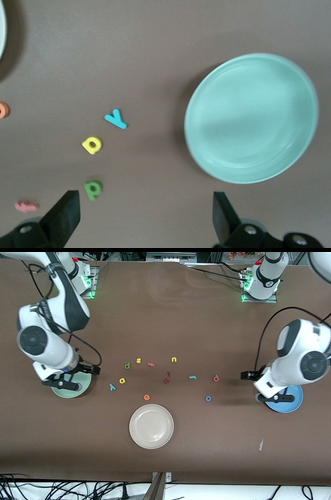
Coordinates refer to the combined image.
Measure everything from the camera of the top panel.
[INFO] the green plate @ <251, 118> forward distance from tips along the gripper's pointing direction: 0.194 m
[INFO] the green plate @ <251, 118> lateral offset from jaws: right by 0.150 m
[INFO] Tool tip up/down in camera frame to the green plate @ <251, 118>: up
